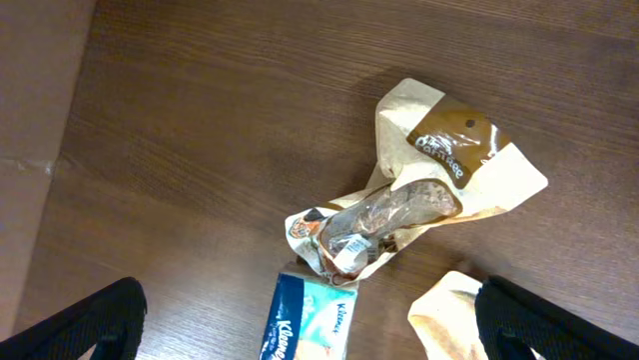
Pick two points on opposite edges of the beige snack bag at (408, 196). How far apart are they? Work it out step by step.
Physical size ≈ 19.7 cm
Opposite edges: (328, 277), (485, 120)
Size in pixels = √((485 − 328)² + (277 − 120)²) = 222 px
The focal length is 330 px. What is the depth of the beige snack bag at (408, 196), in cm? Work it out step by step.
Distance from the camera = focal length × physical size / size in pixels = 330 × 19.7 / 222 = 29.3 cm
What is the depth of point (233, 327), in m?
0.36
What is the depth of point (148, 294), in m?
0.08
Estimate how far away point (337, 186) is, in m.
0.34
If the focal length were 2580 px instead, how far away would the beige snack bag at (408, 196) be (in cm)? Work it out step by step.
Distance from the camera = focal length × physical size / size in pixels = 2580 × 19.7 / 222 = 228.9 cm
